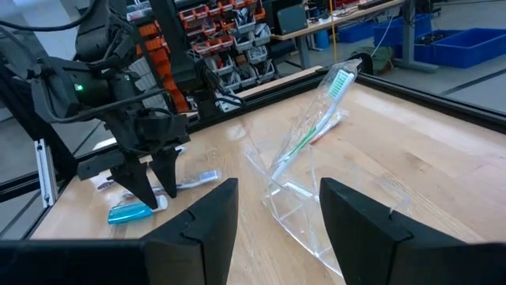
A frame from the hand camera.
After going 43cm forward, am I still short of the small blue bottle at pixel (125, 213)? no
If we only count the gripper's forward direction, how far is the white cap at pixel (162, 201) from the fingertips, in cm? 24.8cm along the approach axis.
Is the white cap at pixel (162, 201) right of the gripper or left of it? My answer: left.
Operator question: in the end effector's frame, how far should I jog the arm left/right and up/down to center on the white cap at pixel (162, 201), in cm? The gripper should go 15.6cm to the left and 17.1cm down.
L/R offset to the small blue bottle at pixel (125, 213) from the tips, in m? That's 0.211m to the left.
